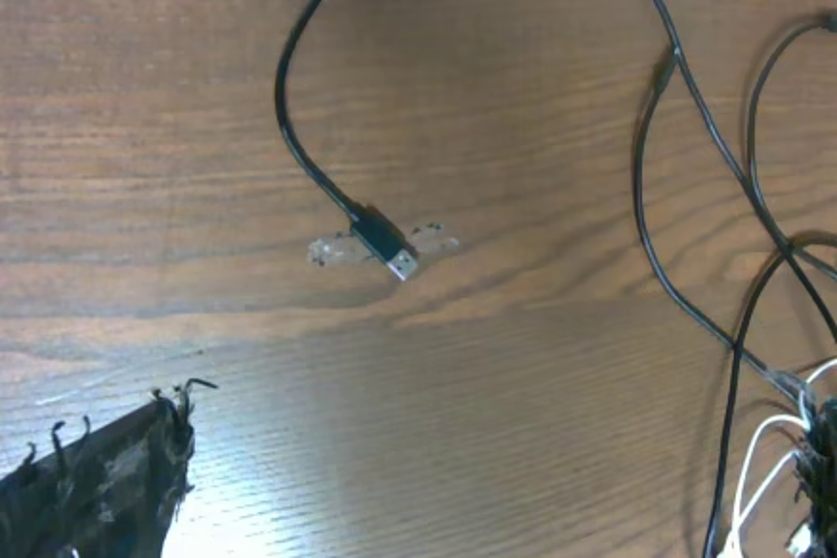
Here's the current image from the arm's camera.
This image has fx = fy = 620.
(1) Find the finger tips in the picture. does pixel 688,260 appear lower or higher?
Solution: higher
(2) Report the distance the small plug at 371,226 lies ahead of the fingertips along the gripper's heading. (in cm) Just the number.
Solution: 23.3
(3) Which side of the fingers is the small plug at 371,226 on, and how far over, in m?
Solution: 0.061 to the left
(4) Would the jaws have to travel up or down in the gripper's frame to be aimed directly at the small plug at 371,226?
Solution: down
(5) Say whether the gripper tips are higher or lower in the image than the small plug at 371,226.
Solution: lower
